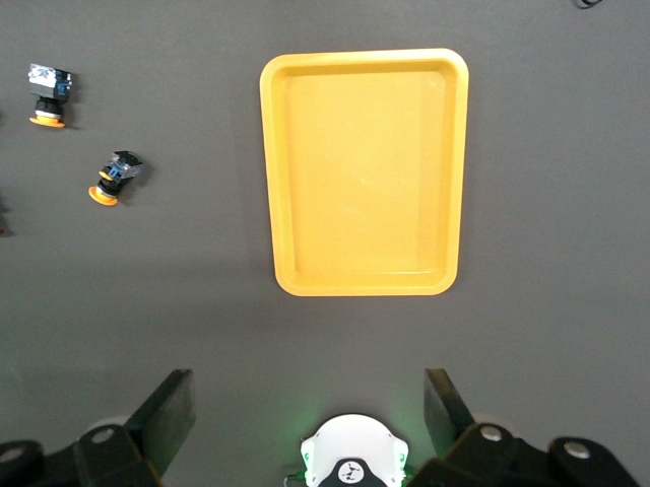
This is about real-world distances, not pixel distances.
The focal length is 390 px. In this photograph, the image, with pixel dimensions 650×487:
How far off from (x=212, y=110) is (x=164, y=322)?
35.2cm

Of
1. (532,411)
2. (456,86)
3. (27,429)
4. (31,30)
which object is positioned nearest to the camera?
(456,86)

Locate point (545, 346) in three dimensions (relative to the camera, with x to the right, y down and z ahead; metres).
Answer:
(0.346, 0.161, 0.619)

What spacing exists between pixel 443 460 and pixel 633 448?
0.818 metres

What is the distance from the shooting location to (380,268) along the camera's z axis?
1.958ft

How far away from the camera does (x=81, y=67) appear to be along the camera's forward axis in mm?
540

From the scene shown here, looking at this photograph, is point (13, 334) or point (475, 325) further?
point (13, 334)

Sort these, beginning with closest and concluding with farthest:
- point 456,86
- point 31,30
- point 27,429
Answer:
point 456,86, point 31,30, point 27,429

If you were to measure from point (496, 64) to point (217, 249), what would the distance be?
46.7 cm

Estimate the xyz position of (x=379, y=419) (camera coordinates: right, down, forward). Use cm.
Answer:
(9.0, 30.4, 68.1)

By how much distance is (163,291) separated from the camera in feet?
2.080

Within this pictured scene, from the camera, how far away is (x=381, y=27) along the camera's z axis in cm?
50.0

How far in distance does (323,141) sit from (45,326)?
570mm

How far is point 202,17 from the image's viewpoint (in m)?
0.510

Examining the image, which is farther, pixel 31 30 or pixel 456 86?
pixel 31 30

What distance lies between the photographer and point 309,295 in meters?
0.592

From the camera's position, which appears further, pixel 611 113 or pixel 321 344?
pixel 321 344

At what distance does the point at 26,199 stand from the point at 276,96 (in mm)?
427

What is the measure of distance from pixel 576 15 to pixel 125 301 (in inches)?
29.97

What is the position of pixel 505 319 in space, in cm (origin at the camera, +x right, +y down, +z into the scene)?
(27.6, 11.6, 61.0)

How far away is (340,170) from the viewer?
55.6cm

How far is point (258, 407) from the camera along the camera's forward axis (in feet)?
2.265

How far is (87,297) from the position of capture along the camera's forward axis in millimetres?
647
